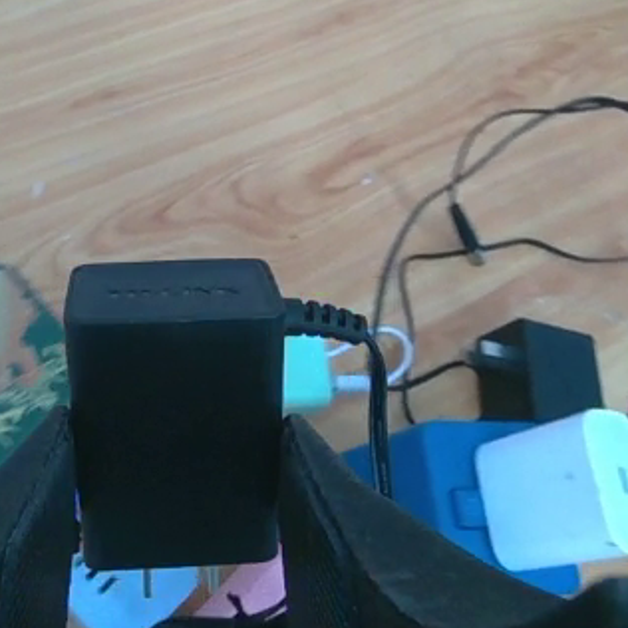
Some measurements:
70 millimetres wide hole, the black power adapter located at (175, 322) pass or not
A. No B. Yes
B.
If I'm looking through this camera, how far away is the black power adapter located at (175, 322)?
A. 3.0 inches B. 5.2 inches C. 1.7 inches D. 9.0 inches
B.
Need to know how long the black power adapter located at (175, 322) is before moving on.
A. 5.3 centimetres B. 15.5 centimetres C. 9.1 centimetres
A.
